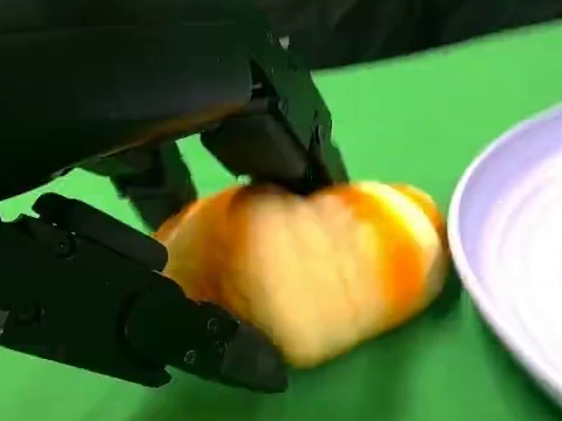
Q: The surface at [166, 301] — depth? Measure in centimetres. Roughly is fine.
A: About 11 centimetres.
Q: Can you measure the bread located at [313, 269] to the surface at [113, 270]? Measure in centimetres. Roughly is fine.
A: About 6 centimetres.
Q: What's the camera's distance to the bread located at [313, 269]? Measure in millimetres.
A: About 133 millimetres.
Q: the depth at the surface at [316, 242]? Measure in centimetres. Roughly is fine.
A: About 14 centimetres.
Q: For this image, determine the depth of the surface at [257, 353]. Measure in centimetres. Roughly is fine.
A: About 12 centimetres.
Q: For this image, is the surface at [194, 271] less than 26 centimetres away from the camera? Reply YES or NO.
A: YES.
